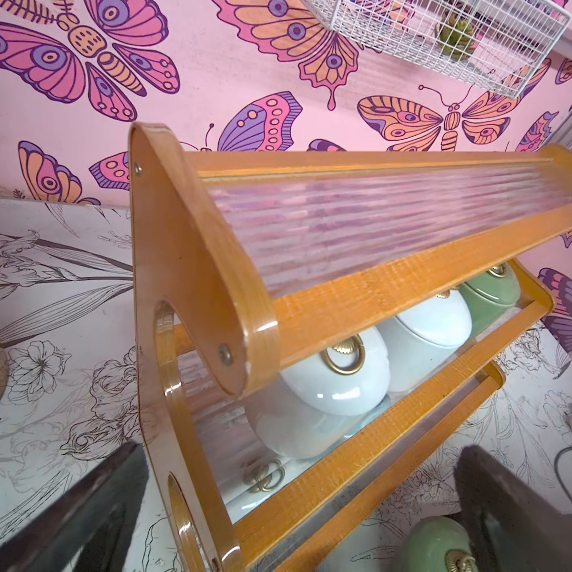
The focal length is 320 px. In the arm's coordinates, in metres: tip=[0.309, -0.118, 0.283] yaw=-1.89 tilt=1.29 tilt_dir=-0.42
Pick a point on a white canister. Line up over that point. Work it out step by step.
White canister: at (304, 412)
Spot straight below the gripper: (239, 534)
Error right in the image ≈ 0.019 m
Error up in the image ≈ 0.042 m
Image right, in the arm's axes = (cos(yaw), sin(yaw)) = (cos(-1.89), sin(-1.89)) = (-0.314, -0.949)
Image up, in the arm's axes = (-sin(yaw), cos(yaw)) = (0.949, -0.314)
Move = error right × image right + error up × image up = 0.019 × (-0.314, -0.949) + 0.042 × (0.949, -0.314) = (0.034, -0.031) m
Target = tip + move = (0.309, -0.118) + (0.034, -0.031) = (0.343, -0.149) m
Distance to move = √(0.034² + (-0.031)²) = 0.046 m
Lined up already (within 0.02 m)? 0.046 ≥ 0.02, so no
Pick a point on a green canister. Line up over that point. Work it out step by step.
Green canister: at (491, 292)
Spot straight below the gripper: (239, 534)
Error right in the image ≈ 0.184 m
Error up in the image ≈ 0.159 m
Image right, in the arm's axes = (cos(yaw), sin(yaw)) = (cos(-1.89), sin(-1.89)) = (-0.314, -0.949)
Image up, in the arm's axes = (-sin(yaw), cos(yaw)) = (0.949, -0.314)
Move = error right × image right + error up × image up = 0.184 × (-0.314, -0.949) + 0.159 × (0.949, -0.314) = (0.093, -0.225) m
Target = tip + move = (0.309, -0.118) + (0.093, -0.225) = (0.402, -0.343) m
Distance to move = √(0.093² + (-0.225)²) = 0.243 m
Lined up already (within 0.02 m)? 0.243 ≥ 0.02, so no
